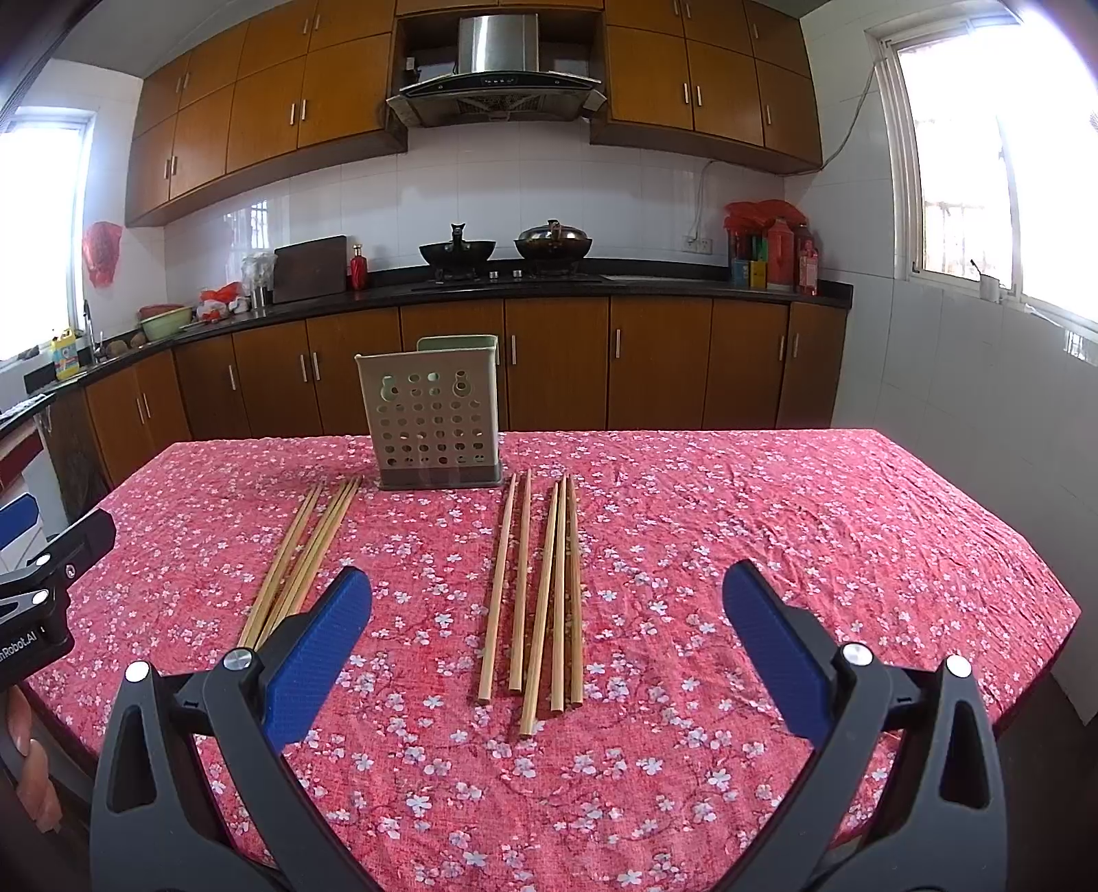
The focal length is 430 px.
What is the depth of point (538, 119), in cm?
160.6
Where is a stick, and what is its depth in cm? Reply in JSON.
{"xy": [550, 521], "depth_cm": 36.6}
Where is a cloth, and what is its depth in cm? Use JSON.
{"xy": [646, 788], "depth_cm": 15.6}
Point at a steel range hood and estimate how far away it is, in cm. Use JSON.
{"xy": [440, 100], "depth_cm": 127.6}
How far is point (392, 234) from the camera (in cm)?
178.8
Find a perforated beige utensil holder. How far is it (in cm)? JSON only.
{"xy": [432, 413], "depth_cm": 39.6}
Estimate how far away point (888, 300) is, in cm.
129.3
